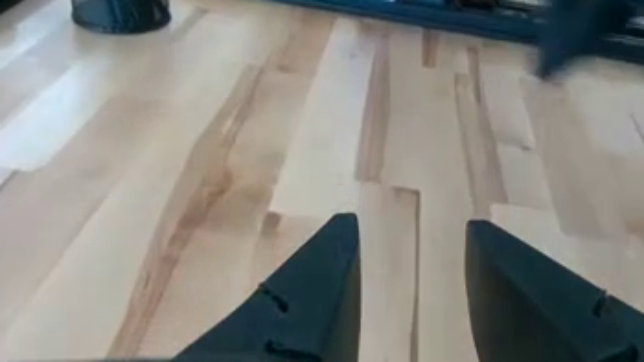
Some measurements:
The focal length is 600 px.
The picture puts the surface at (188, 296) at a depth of 28.5 cm.
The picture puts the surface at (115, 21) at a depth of 49.4 cm.
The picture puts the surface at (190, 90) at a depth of 43.6 cm.
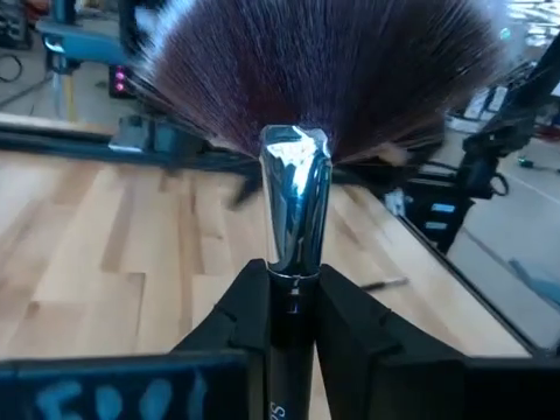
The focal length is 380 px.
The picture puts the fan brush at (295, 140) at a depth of 8.5 cm.
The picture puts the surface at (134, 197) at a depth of 48.0 cm.
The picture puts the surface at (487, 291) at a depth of 45.1 cm.
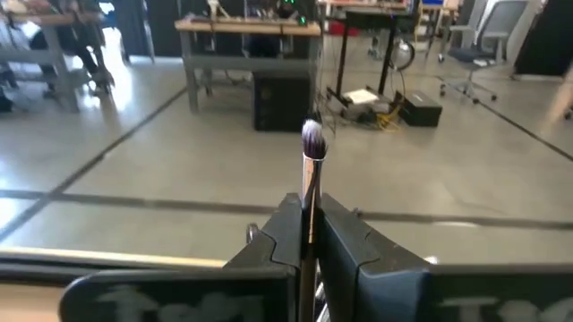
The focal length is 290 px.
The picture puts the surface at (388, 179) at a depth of 199.8 cm.
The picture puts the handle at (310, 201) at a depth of 10.0 cm.
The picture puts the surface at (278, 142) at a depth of 231.5 cm.
